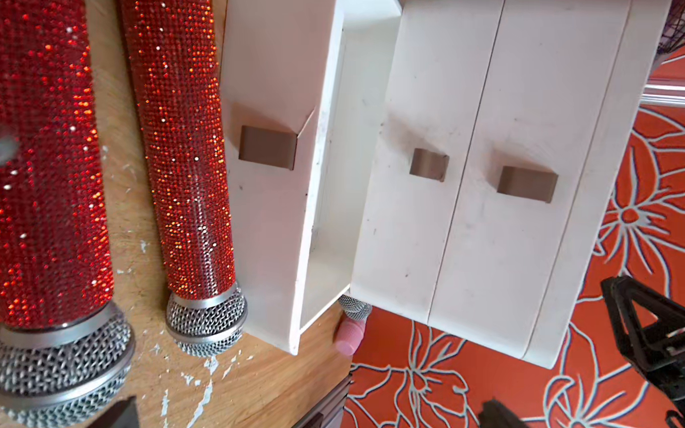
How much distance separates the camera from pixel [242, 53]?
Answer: Approx. 21.3 centimeters.
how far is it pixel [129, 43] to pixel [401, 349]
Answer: Approx. 80.8 centimeters.
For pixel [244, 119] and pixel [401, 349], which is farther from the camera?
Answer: Pixel [401, 349].
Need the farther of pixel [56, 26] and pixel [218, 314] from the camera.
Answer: Pixel [218, 314].
